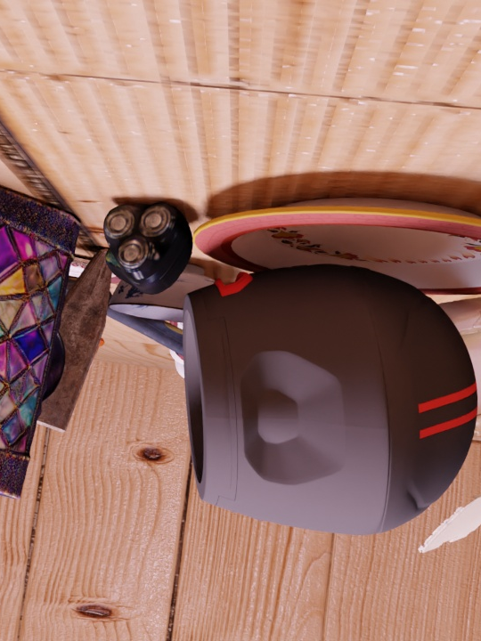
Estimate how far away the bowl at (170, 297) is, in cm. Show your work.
Edges: (110, 309), (214, 282)
Real size: about 9.7 cm
Size in the image = sqrt((214 - 110)^2 + (309 - 282)^2) = 107 px
Focal length: about 820 px
Depth = focal length * real size / size in the image = 820 * 9.7 / 107 = 74.3 cm
